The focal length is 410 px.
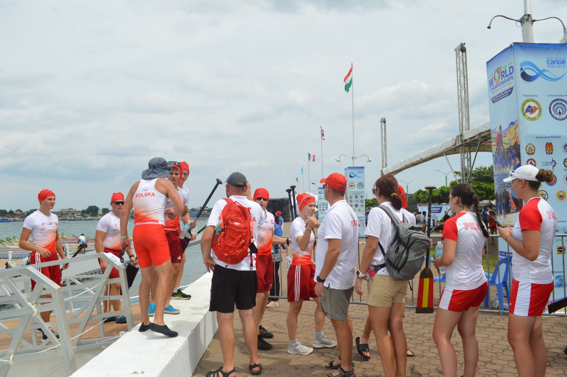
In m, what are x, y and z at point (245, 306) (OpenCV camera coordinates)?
(-0.36, 1.14, 3.89)

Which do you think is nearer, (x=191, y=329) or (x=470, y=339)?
(x=470, y=339)

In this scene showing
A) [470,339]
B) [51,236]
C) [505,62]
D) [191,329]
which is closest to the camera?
[470,339]

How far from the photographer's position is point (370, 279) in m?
3.61

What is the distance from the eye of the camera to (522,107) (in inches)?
266

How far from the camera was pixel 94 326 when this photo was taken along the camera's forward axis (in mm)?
4570

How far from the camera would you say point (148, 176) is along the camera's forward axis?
13.3 feet

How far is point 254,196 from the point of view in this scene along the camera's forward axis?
18.4 ft

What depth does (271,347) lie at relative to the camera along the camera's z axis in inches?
195

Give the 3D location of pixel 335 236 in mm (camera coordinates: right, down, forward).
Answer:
(456, 419, 3568)

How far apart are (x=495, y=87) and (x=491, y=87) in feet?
0.46

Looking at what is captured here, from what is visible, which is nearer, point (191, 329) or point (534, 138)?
point (191, 329)

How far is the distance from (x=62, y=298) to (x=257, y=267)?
2.13 m

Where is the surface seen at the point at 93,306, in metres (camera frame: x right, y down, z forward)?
(-2.10, 1.31, 4.48)

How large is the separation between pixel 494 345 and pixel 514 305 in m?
2.12

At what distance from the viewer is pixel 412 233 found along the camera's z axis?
337cm

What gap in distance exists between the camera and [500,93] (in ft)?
23.6

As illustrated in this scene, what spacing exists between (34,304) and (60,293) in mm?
230

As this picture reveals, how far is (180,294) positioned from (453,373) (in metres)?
3.86

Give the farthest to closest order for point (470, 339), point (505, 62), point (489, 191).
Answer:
1. point (489, 191)
2. point (505, 62)
3. point (470, 339)

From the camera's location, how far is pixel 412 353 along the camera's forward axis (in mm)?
4629

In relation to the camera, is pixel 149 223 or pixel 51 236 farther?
pixel 51 236

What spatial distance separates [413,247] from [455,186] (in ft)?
2.24
